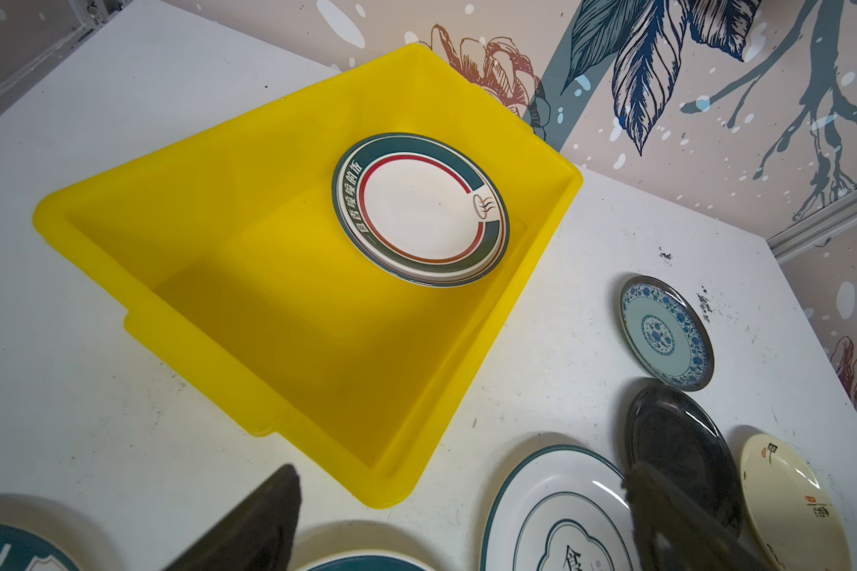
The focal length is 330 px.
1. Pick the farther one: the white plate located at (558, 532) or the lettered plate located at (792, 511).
The lettered plate
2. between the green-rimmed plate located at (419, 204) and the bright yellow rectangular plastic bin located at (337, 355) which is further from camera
The green-rimmed plate
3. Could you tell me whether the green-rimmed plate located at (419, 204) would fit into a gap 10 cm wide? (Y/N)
N
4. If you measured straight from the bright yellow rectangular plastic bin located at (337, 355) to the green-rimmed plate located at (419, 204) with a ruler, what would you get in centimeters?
~18.0 cm
